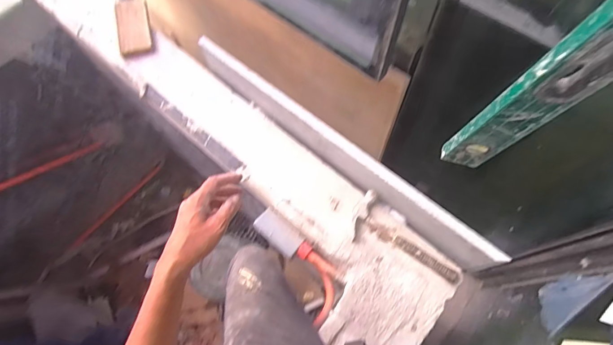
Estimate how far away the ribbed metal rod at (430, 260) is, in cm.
69.9
